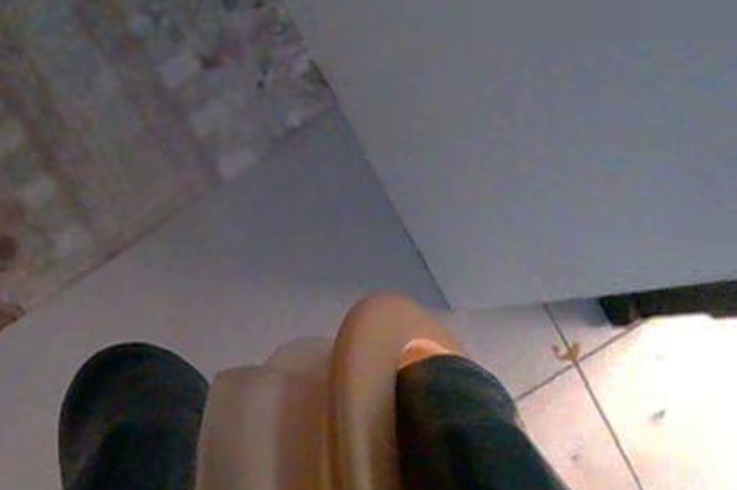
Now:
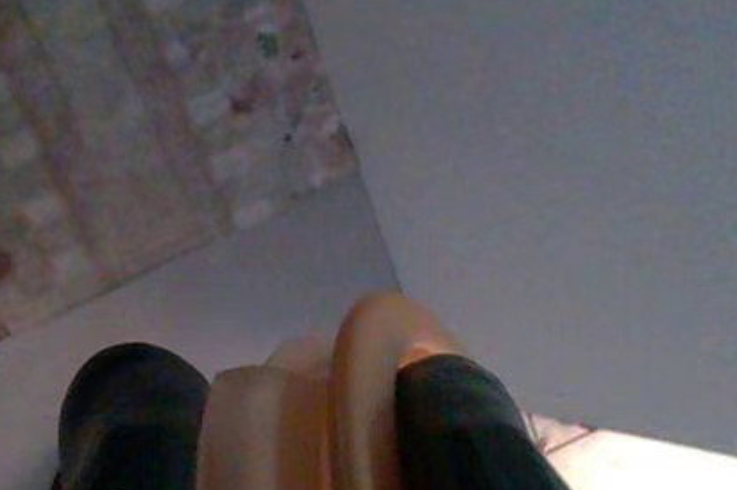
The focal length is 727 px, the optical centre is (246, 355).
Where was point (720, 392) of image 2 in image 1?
[683, 211]
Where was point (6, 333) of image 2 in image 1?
[20, 312]
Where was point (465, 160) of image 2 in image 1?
[415, 54]
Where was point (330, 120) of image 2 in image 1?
[299, 60]
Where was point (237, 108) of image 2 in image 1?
[207, 65]
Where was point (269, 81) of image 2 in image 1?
[234, 34]
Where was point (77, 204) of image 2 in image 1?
[68, 181]
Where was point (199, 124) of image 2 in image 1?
[173, 86]
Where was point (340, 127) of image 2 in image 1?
[311, 65]
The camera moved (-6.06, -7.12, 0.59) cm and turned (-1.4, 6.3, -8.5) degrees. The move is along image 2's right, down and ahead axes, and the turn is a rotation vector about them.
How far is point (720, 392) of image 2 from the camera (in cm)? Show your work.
In image 1: (683, 211)
Lens distortion: small
Corrected for the turn = (683, 211) rotated by (1.4, -6.3, 8.5) degrees = (599, 258)
Parallax in y = 258 - 392 = -134 px
Pixels from centre = 258 - 355 = -97 px
Depth = (focal length * move down - pixels from centre * move ahead) / parallax = (727 * (-7.12) - (-97) * 0.59) / (-134) = (-5176.24 - (-57.23)) / (-134) = -5119.01 / (-134) = 38.2 cm
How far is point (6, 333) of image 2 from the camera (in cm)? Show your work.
In image 1: (20, 312)
Lens distortion: small
Corrected for the turn = (20, 312) rotated by (1.4, -6.3, 8.5) degrees = (-61, 252)
Parallax in y = 252 - 333 = -81 px
Pixels from centre = 252 - 355 = -103 px
Depth = (focal length * move down - pixels from centre * move ahead) / parallax = (727 * (-7.12) - (-103) * 0.59) / (-81) = (-5176.24 - (-60.77)) / (-81) = -5115.47 / (-81) = 63.2 cm
